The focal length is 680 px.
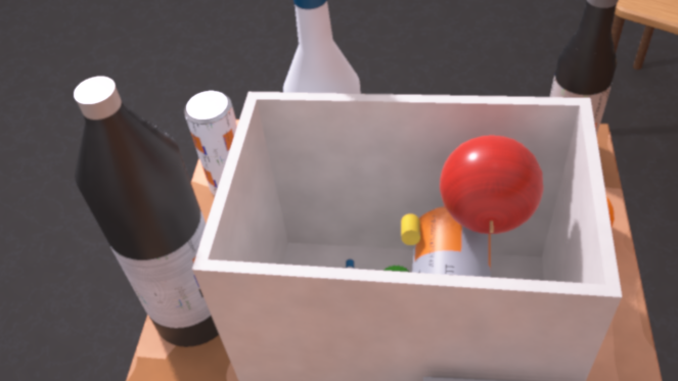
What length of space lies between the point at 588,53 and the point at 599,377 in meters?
0.33

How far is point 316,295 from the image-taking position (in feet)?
1.66

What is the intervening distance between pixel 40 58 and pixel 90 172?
93.75 inches

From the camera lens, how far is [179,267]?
61.3 centimetres

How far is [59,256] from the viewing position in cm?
197.9

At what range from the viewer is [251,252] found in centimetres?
62.8

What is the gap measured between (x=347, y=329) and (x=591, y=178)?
0.22 m

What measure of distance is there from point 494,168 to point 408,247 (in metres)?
0.24

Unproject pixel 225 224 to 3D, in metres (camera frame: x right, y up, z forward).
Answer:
(-0.092, -0.027, 0.548)

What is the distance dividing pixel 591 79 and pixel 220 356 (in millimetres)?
484

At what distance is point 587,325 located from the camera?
0.49m

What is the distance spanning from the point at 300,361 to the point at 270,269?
0.13m

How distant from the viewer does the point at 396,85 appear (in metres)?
2.37

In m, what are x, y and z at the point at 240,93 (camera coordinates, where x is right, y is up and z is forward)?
(-0.346, 0.342, 2.408)

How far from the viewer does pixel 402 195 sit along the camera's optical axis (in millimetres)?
700

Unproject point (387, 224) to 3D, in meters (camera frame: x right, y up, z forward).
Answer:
(0.052, -0.036, 0.738)

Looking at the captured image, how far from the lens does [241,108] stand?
2.35 meters

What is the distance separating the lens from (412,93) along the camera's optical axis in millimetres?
2334
